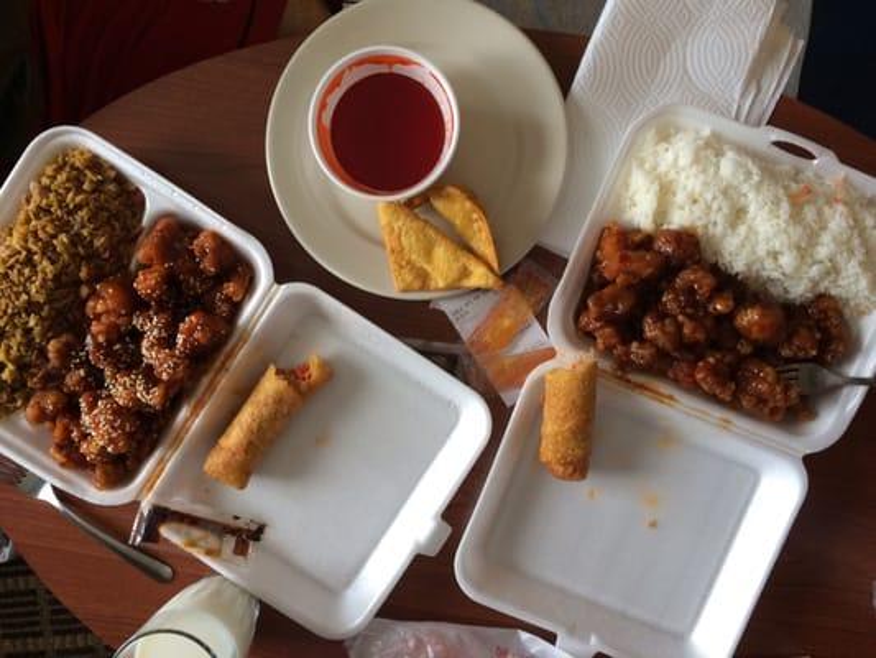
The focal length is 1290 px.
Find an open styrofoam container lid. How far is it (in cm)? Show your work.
Pixel: (334, 464)
Opposite edges: (304, 625), (364, 319)
Size in pixels = √((364 - 304)² + (625 - 319)²) = 312 px
Real size ≈ 20.6 cm
Depth = focal length × real size / size in pixels = 1290 × 20.6 / 312 = 85.2 cm
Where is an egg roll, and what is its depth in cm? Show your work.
Pixel: (263, 420)
Opposite edges: (214, 479), (316, 356)
Size in pixels = √((316 - 214)² + (479 - 356)²) = 160 px
Real size ≈ 10.3 cm
Depth = focal length × real size / size in pixels = 1290 × 10.3 / 160 = 83.0 cm
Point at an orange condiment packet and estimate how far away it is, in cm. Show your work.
Pixel: (513, 367)
Opposite edges: (487, 375), (556, 352)
Size in pixels = √((556 - 487)² + (375 - 352)²) = 73 px
Real size ≈ 4.8 cm
Depth = focal length × real size / size in pixels = 1290 × 4.8 / 73 = 84.8 cm
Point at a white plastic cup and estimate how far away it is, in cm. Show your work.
Pixel: (355, 74)
Opposite edges: (316, 158), (438, 69)
Size in pixels = √((438 - 316)² + (158 - 69)²) = 151 px
Real size ≈ 9.5 cm
Depth = focal length × real size / size in pixels = 1290 × 9.5 / 151 = 81.2 cm
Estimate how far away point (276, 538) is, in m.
0.855
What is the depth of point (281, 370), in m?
0.853
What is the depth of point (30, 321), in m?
0.825
